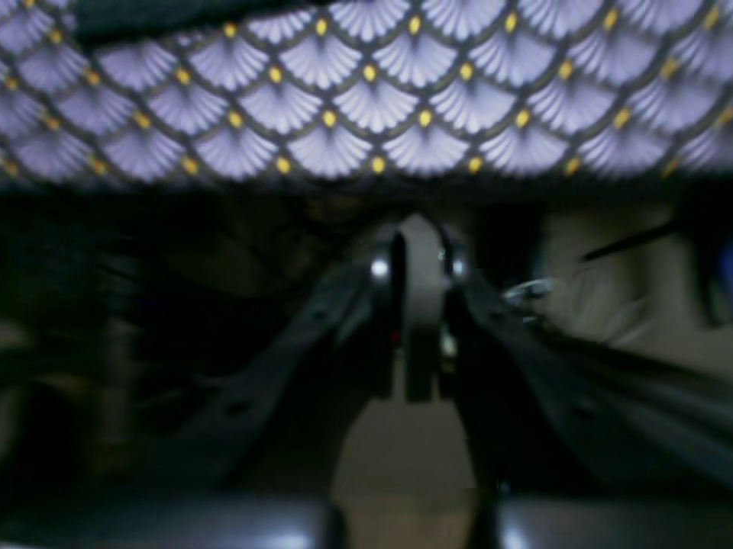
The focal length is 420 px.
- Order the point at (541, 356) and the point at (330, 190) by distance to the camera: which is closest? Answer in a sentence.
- Between the point at (541, 356) and the point at (330, 190), the one more in the foreground is the point at (541, 356).
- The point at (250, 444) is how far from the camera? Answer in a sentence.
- In this image, the depth of the point at (250, 444) is roughly 0.058 m.
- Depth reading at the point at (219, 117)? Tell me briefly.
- The depth at the point at (219, 117) is 0.181 m.
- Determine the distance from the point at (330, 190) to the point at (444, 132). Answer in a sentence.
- The actual distance between the point at (330, 190) and the point at (444, 132) is close to 0.055 m.
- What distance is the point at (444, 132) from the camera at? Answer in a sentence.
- The camera's distance to the point at (444, 132) comes out to 0.166 m.
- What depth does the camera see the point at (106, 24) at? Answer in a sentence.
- In camera coordinates, the point at (106, 24) has a depth of 0.189 m.
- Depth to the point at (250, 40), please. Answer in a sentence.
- In this image, the depth of the point at (250, 40) is roughly 0.180 m.
